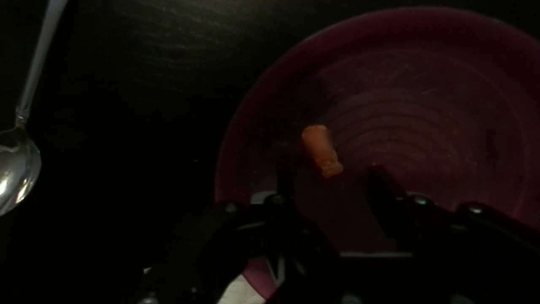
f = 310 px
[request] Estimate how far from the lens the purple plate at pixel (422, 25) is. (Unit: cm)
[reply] 14.5 centimetres
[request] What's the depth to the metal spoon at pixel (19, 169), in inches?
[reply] 7.0 inches
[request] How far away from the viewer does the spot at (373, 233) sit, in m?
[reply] 0.186 metres
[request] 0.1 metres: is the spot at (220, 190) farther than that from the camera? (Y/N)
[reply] Y
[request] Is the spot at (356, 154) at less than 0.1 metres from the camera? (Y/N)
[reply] N
